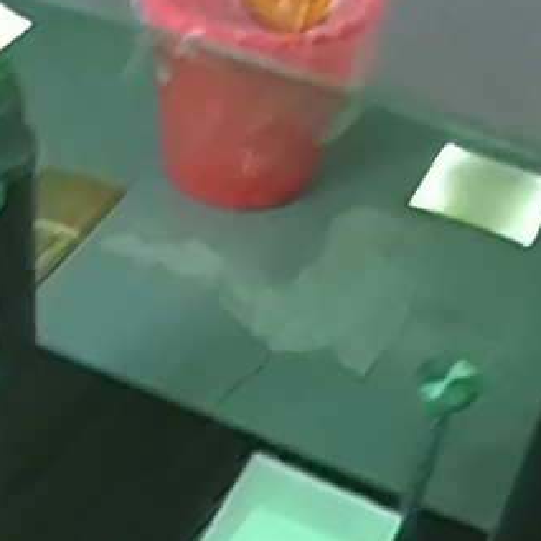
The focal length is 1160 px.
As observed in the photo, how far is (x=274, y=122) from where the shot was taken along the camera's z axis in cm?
141.2

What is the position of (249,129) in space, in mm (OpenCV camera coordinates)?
(-26, -170, 1431)

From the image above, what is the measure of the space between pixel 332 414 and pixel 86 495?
0.488m

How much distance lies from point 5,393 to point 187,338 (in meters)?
0.539

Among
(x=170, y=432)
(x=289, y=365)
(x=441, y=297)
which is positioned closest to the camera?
(x=170, y=432)

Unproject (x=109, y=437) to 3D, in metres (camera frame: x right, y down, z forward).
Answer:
(-0.117, 0.122, 0.838)

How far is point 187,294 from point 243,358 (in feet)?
0.349

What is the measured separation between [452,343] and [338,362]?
0.167 m

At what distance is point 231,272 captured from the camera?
52.53 inches

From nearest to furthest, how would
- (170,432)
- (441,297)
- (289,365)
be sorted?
(170,432)
(289,365)
(441,297)

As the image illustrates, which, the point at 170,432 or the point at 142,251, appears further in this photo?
the point at 142,251

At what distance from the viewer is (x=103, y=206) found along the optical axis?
156.0cm

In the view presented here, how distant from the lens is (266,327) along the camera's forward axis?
1301mm

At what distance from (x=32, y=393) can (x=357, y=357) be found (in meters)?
0.498

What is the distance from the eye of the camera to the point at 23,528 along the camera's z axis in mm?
845

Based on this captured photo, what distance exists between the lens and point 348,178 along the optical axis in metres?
1.501

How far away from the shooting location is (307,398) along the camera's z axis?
4.223ft

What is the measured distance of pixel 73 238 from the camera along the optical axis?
4.740ft

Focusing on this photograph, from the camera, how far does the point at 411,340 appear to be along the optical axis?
1390 millimetres

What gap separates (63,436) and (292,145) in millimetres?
674

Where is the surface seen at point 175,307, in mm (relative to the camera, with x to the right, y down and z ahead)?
(-112, 44, 1375)
